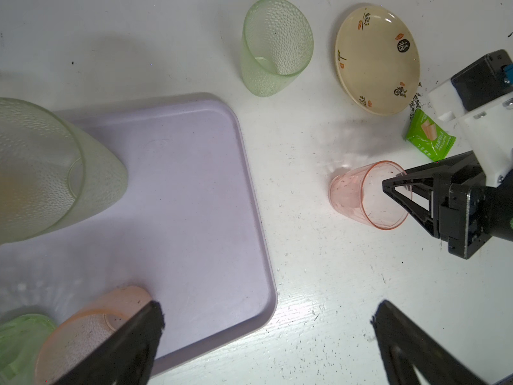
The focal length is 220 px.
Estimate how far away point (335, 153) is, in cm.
31.6
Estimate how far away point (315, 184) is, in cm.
30.6
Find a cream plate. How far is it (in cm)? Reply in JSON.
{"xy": [376, 52], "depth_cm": 33.6}
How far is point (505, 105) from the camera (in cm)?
16.0
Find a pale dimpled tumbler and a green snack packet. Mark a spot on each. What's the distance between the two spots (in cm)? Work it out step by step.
Pale dimpled tumbler: at (278, 31), depth ~ 24.7 cm
Green snack packet: at (428, 137), depth ~ 34.1 cm
Difference in the image plane ~ 25.8 cm
Depth difference = 34.1 - 24.7 = 9.4 cm
Distance = sqrt(difference in the image plane**2 + depth difference**2) = sqrt(25.8**2 + 9.4**2) = 27.5 cm
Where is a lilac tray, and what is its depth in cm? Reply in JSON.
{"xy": [178, 239], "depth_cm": 25.4}
